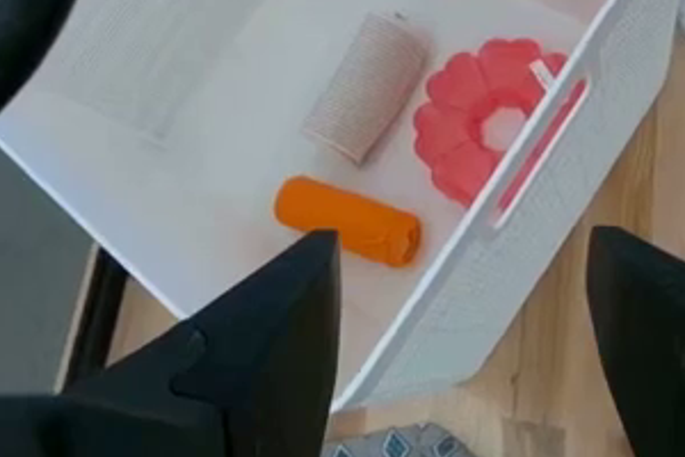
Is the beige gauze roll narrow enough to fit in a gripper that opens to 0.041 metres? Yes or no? no
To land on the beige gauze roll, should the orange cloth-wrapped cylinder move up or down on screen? up
